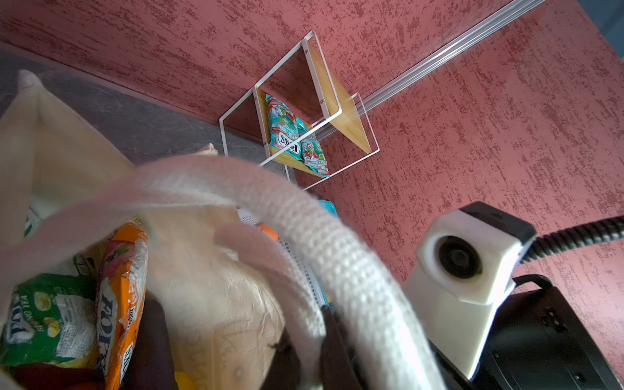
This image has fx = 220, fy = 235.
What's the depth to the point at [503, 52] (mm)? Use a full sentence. Looking through the camera, the point at [503, 52] is about 646mm away.
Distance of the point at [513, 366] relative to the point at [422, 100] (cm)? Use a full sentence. The distance separating the point at [422, 100] and the point at [513, 366] is roughly 77.3cm.
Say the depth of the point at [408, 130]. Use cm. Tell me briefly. The point at [408, 130] sits 76.9cm from the camera.
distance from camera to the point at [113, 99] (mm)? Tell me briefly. The point at [113, 99] lies at roughly 438mm from the camera.
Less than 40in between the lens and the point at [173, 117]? yep
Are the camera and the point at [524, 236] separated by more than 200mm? nope
